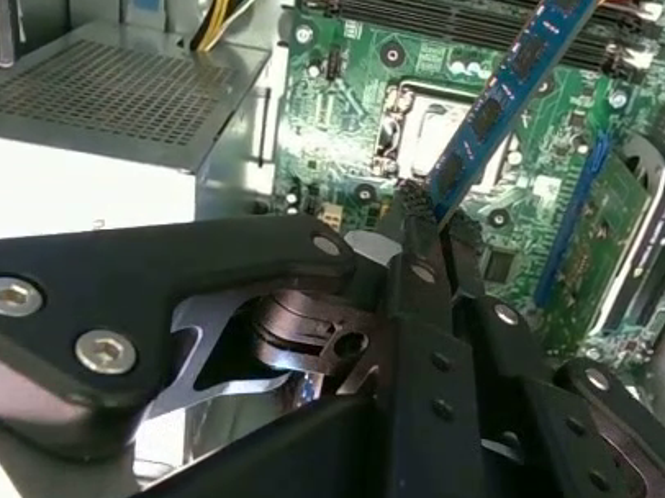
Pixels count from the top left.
the surface at <143, 385> vs the surface at <256, 212> farther: the surface at <256, 212>
the surface at <523, 74> ↔ the surface at <277, 69> distance: 20.1 centimetres
measured depth of the surface at <294, 76>: 32.4 centimetres
